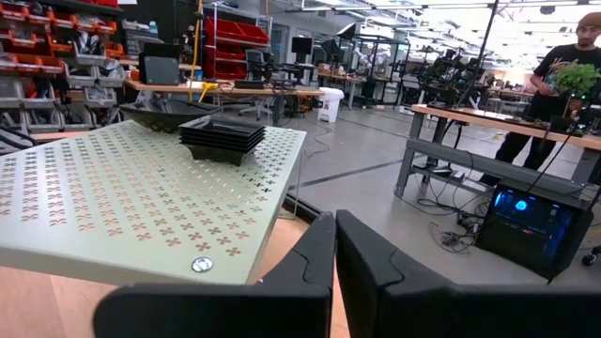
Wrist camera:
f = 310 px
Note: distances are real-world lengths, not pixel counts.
Prompt: distance from point (343, 52) to point (251, 201)?
Response: about 5.08 meters

Prompt: How far is point (531, 48) from me, looking through this camera?
Response: about 4.06 meters

Prompt: Need depth of point (251, 201) from the camera.
Response: about 0.21 meters

Prompt: What's the distance to point (343, 52) from the camera position?
Response: about 4.86 meters

